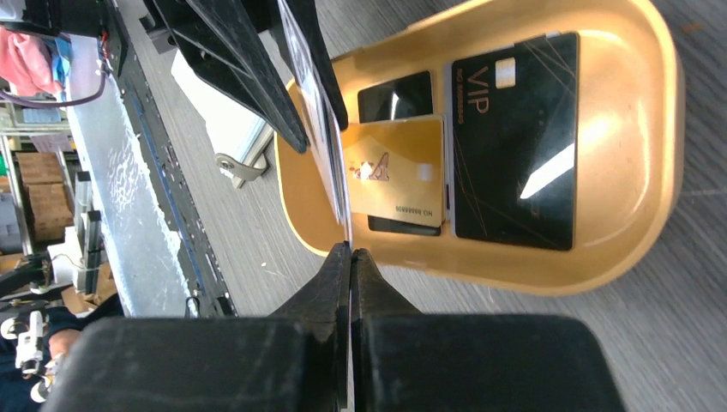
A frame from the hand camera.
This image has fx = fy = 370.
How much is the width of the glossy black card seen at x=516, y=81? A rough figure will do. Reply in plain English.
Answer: My estimate is 0.05 m.
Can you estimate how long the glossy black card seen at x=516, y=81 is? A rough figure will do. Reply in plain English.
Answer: It's about 0.09 m long.
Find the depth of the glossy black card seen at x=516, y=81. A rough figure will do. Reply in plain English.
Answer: Estimated at 0.16 m.
